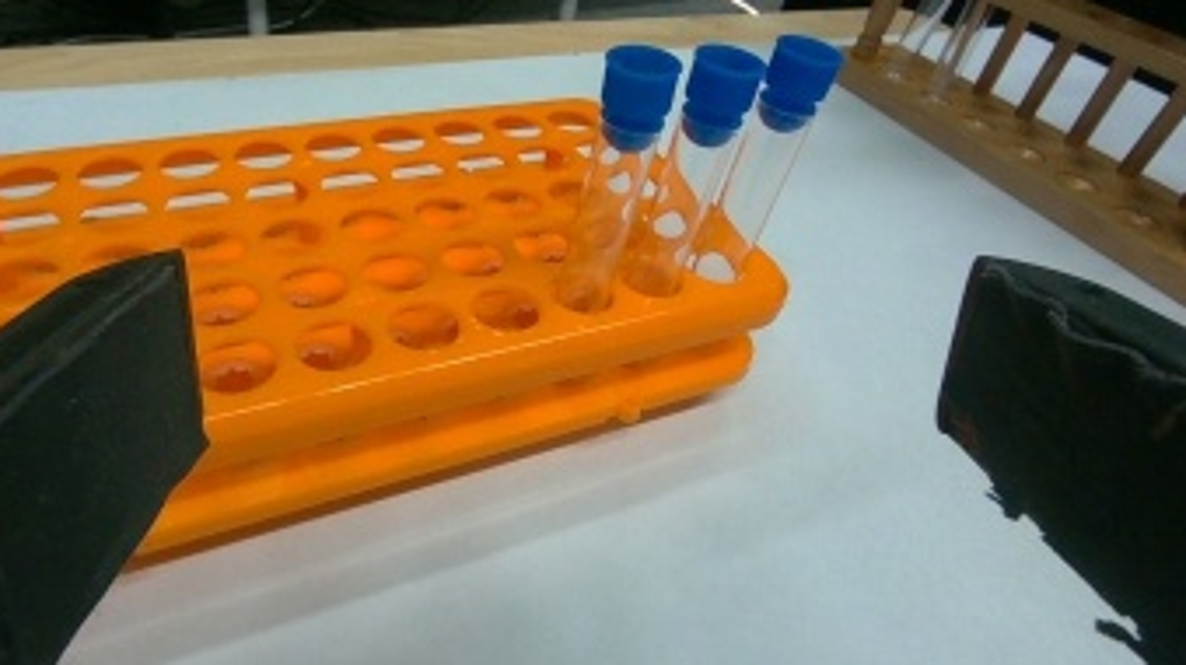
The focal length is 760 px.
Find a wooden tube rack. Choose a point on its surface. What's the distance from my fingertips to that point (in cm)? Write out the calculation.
Where the fingertips would meet: pixel (566, 297), depth ≈ 11.2 cm
Wooden tube rack: pixel (1163, 229), depth ≈ 34.2 cm
Ahead = object depth - fingertip depth = 34.2 - 11.2 = 23.0 cm
Right of the fingertips ≈ 29.4 cm
Down from the fingertips ≈ -1.7 cm
Straight-line distance = √(ahead² + right² + down²) = √(23.0² + 29.4² + (-1.7)²) = 37.4 cm
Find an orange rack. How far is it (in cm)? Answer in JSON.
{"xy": [397, 362], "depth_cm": 17.6}
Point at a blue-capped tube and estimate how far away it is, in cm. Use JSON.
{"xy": [641, 68], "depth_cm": 16.5}
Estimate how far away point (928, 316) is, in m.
0.294
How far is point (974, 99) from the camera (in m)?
0.437
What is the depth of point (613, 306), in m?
0.202
